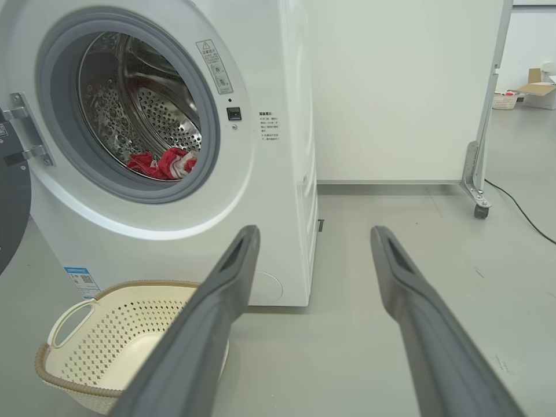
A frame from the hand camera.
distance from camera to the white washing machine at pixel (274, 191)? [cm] 48.5 cm
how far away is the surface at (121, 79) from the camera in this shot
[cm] 76.4 cm
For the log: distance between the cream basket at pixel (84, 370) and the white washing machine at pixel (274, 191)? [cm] 45.9 cm
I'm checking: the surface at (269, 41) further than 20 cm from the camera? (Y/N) Y
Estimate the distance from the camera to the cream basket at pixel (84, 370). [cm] 52.0 cm
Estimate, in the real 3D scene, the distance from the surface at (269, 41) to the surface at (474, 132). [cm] 84.3 cm
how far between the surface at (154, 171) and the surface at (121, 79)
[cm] 33.8 cm
